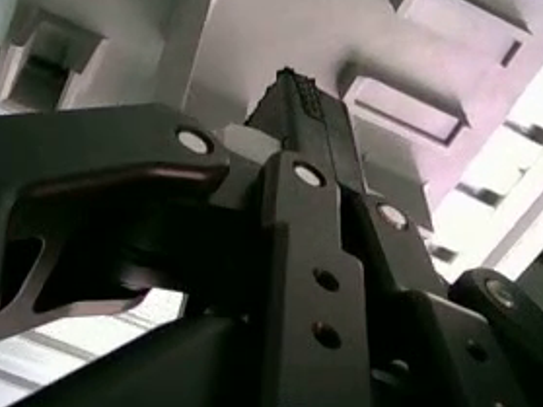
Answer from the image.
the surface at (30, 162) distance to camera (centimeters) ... 9
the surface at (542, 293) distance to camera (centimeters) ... 148
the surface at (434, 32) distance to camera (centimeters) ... 32
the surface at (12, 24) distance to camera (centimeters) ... 33
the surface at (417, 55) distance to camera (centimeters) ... 33
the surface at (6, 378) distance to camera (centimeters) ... 46
